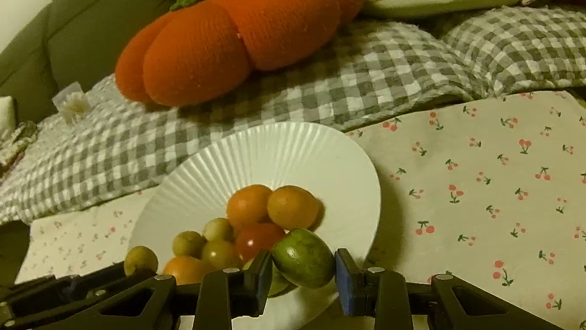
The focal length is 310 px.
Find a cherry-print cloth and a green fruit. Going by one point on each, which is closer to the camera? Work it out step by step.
Cherry-print cloth: at (513, 185), depth: about 20.9 cm
Green fruit: at (303, 257), depth: about 13.0 cm
Comparison: 13.0 < 20.9
Closer to the camera: green fruit
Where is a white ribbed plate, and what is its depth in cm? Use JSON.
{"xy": [303, 156], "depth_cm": 26.8}
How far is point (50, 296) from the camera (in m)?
0.147
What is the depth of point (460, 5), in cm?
36.2
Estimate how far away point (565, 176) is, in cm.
19.0
